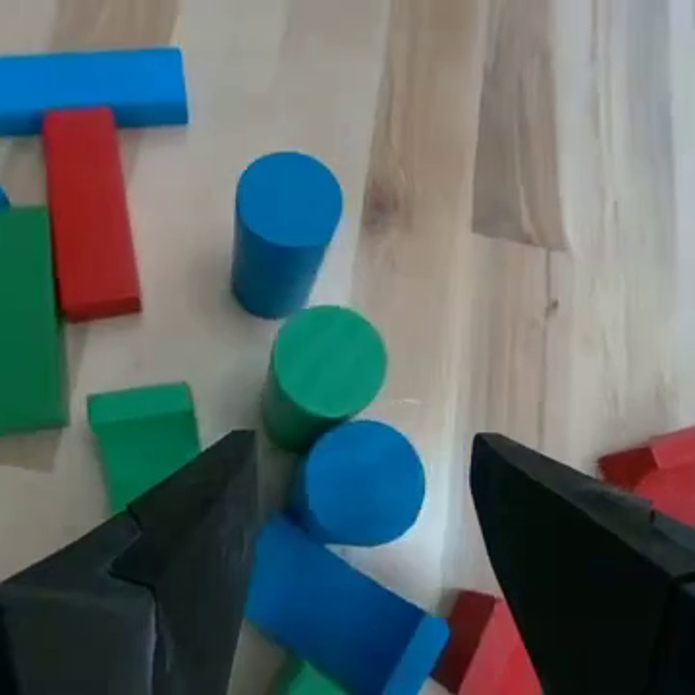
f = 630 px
Should I tell a person facing the camera to turn to their right from the red bar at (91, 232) to find the blue cylinder at (290, 194)? Return JSON. Answer: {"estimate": "no"}
Scanning this photo from top to bottom, which of the green cylinder at (329, 356) or the blue cylinder at (290, 194) do you reach last? Return JSON. Answer: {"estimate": "the green cylinder"}
Which way should I push the green cylinder at (329, 356) to get it closer to the red bar: right or left, from the camera's view? Return JSON. Answer: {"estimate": "left"}
